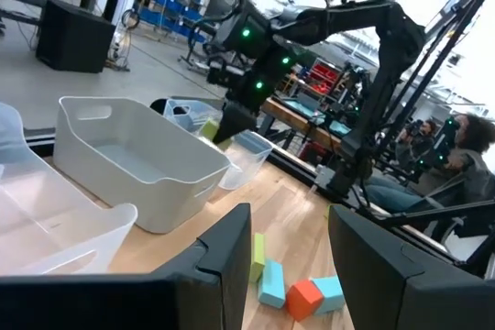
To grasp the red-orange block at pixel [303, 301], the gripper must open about 0.043 m.
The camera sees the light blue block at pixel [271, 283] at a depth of 0.346 m.
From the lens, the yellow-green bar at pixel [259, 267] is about 0.348 m away.
